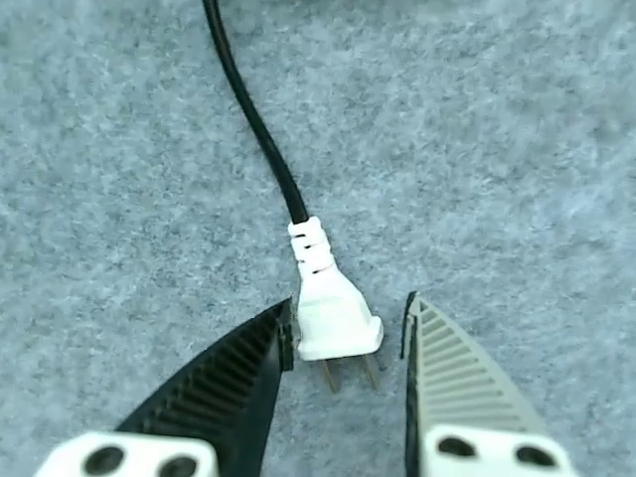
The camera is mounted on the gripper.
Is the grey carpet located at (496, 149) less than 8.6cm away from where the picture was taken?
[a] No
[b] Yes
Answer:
a
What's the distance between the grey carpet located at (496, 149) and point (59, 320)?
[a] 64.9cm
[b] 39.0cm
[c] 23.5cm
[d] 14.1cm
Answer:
d
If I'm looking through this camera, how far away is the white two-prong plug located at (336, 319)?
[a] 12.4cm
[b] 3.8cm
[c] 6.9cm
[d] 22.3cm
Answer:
a
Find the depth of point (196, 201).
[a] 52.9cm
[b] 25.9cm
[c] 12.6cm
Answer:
c
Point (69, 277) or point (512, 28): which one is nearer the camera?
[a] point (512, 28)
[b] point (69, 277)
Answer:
a
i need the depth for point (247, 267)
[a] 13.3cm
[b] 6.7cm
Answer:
a
